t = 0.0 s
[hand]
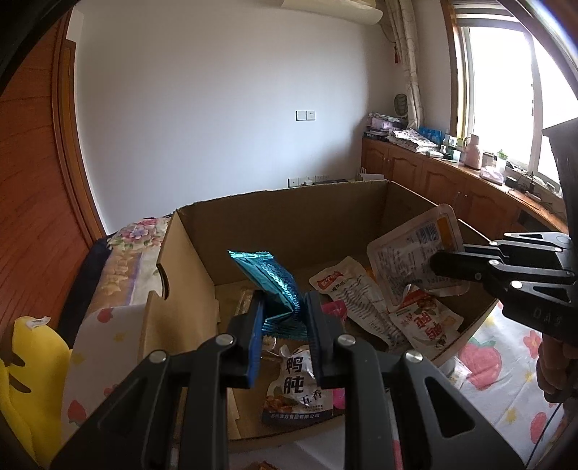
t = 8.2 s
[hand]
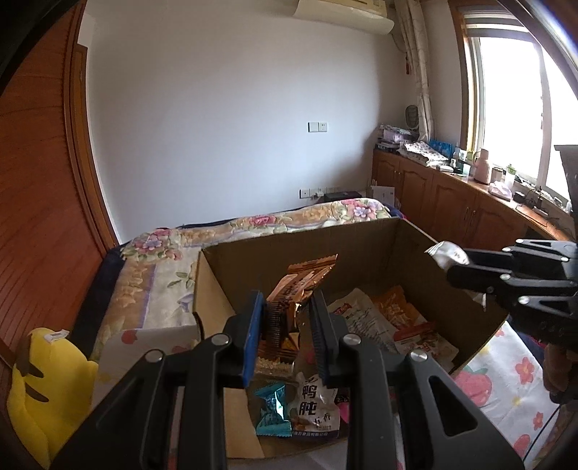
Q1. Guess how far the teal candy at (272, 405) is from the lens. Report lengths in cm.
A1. Relative to the camera, the teal candy at (272, 405) sits at a depth of 18.1 centimetres.

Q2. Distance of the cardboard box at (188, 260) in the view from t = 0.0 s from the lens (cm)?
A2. Seen from the camera, the cardboard box at (188, 260) in the view from t = 0.0 s lies at a depth of 21.4 centimetres.

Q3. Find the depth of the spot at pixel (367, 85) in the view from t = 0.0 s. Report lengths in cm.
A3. The spot at pixel (367, 85) in the view from t = 0.0 s appears at a camera distance of 157.4 centimetres.

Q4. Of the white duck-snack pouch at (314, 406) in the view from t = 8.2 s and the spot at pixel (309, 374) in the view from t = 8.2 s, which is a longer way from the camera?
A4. Of the pair the white duck-snack pouch at (314, 406) in the view from t = 8.2 s and the spot at pixel (309, 374) in the view from t = 8.2 s, the one farther out is the spot at pixel (309, 374) in the view from t = 8.2 s.

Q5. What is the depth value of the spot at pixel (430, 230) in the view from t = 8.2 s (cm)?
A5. The spot at pixel (430, 230) in the view from t = 8.2 s sits 141.3 centimetres from the camera.

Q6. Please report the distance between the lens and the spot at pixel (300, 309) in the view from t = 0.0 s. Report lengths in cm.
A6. The z-distance from the camera to the spot at pixel (300, 309) in the view from t = 0.0 s is 10.8 centimetres.

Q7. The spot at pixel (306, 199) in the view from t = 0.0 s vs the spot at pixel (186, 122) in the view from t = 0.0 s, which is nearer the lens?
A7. Out of the spot at pixel (306, 199) in the view from t = 0.0 s and the spot at pixel (186, 122) in the view from t = 0.0 s, closest to the camera is the spot at pixel (306, 199) in the view from t = 0.0 s.

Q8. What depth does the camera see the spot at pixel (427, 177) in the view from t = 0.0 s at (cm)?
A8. The distance from the camera to the spot at pixel (427, 177) in the view from t = 0.0 s is 127.2 centimetres.

